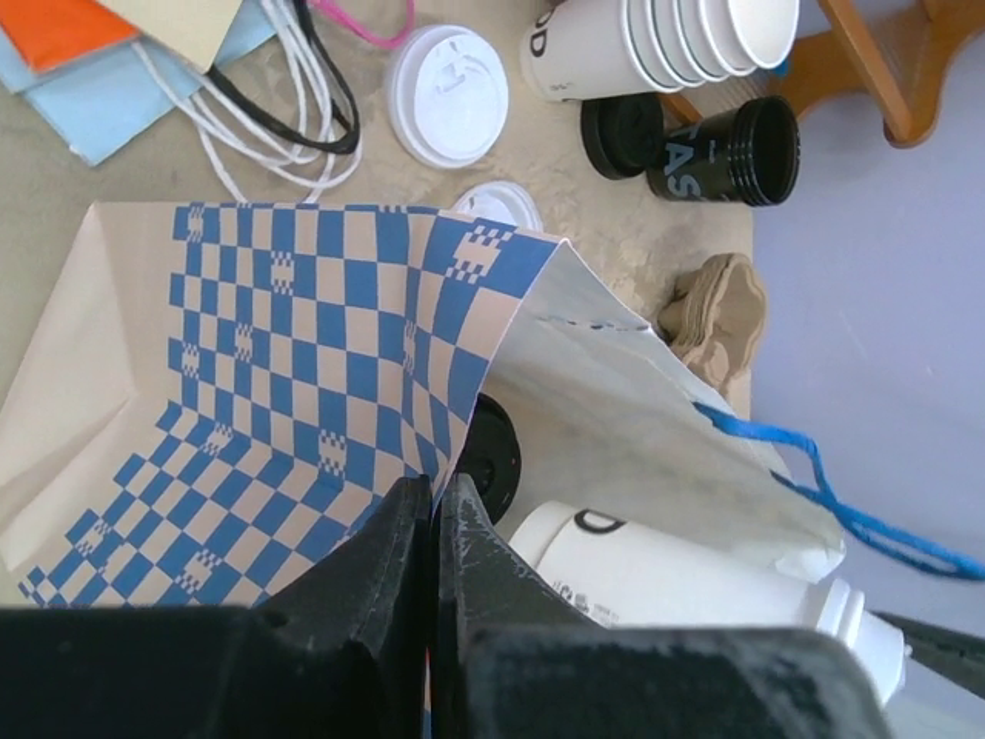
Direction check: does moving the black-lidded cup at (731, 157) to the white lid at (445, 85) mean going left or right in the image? left
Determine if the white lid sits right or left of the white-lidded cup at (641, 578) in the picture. left
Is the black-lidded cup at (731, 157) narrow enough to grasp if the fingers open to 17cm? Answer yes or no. yes
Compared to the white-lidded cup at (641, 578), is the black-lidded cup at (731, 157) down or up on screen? up
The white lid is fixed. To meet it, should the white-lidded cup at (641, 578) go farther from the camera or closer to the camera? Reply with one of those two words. farther
